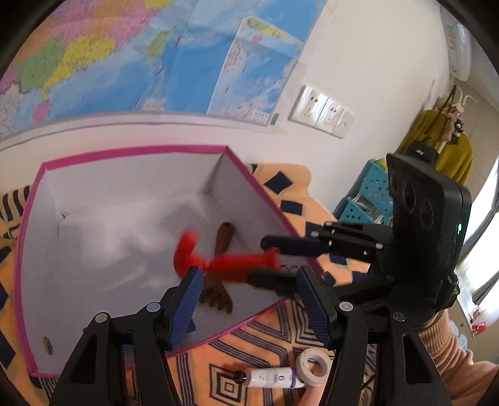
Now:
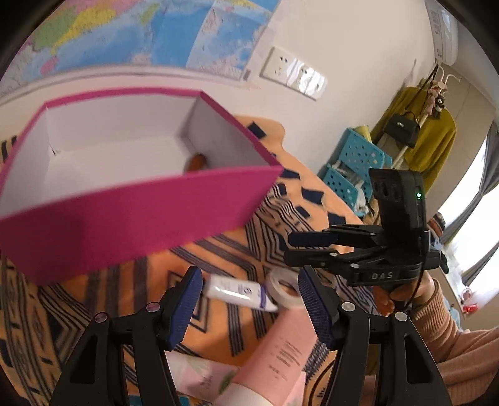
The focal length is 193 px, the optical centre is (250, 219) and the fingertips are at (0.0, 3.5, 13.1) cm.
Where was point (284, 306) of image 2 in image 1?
[310, 385]
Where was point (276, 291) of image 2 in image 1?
[305, 374]
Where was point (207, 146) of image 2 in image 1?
[236, 214]
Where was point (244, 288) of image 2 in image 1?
[279, 376]
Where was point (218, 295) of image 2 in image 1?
[256, 385]
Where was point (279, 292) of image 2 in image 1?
[307, 375]
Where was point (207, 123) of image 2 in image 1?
[233, 186]
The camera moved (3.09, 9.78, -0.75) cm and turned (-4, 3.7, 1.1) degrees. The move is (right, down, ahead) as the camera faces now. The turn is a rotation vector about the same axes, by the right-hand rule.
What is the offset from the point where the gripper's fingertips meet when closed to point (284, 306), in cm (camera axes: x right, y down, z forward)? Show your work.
In image 1: (310, 385)
Lens distortion: too large to triangulate
Depth ≈ 18.8 cm
Right of the camera ≈ 3.6 cm
Down from the camera ≈ 9.2 cm
Offset = (right, down, depth) - fingertips = (3.6, 9.2, 18.8) - (0.0, 3.5, 13.1) = (3.6, 5.7, 5.7) cm
Between the fingers? no
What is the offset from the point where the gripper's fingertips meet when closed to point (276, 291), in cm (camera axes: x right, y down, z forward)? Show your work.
In image 1: (305, 374)
Lens distortion: too large to triangulate
Depth ≈ 18.9 cm
Right of the camera ≈ 2.7 cm
Down from the camera ≈ 7.5 cm
Offset = (right, down, depth) - fingertips = (2.7, 7.5, 18.9) - (0.0, 3.5, 13.1) = (2.7, 4.0, 5.8) cm
Between the fingers? no
